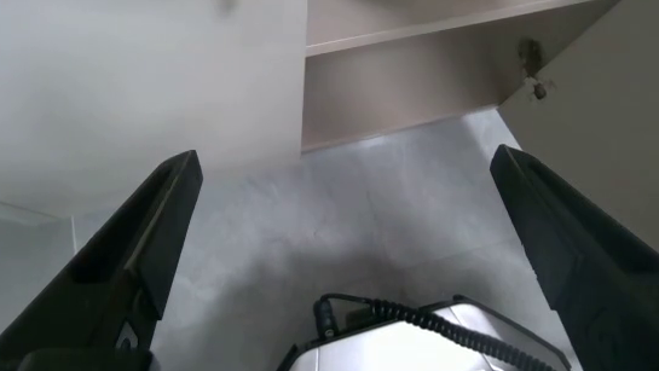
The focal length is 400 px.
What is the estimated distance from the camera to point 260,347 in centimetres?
70.2

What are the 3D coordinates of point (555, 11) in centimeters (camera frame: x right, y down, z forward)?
(34.0, -26.2, 59.2)

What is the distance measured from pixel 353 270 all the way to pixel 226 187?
0.943ft

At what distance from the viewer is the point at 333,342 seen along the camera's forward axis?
502mm

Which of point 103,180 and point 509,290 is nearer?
point 103,180

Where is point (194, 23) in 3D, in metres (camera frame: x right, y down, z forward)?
(-0.096, -0.115, 0.274)

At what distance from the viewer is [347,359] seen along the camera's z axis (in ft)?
1.63

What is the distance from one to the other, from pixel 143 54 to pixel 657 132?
59.6 centimetres

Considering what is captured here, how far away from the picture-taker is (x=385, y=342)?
499 mm

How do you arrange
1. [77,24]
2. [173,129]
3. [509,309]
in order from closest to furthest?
[77,24] < [173,129] < [509,309]

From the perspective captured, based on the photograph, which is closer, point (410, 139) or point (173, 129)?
point (173, 129)

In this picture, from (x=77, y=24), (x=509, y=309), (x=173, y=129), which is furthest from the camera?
(x=509, y=309)

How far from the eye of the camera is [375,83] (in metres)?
0.71

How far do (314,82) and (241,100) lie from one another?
305mm

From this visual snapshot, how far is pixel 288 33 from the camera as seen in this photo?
12.52 inches

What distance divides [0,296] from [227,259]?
332mm

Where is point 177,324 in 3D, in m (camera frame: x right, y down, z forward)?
(-0.269, 0.245, 0.689)

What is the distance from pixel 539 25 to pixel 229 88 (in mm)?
515

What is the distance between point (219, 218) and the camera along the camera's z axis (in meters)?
0.74

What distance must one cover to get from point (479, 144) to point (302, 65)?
587 millimetres

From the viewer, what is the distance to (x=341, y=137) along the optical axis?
692 mm

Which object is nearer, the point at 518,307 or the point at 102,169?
the point at 102,169

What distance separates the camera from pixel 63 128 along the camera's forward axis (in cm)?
36.1
